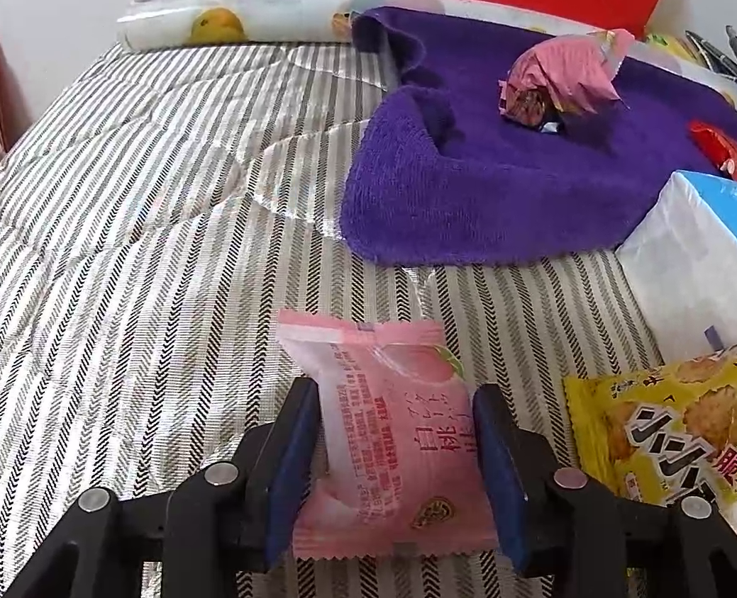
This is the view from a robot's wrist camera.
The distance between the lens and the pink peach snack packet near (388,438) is 0.098 metres.
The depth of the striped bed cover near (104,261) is 0.154 metres.
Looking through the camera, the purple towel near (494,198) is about 0.147 metres away.
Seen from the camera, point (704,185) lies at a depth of 0.127 metres.
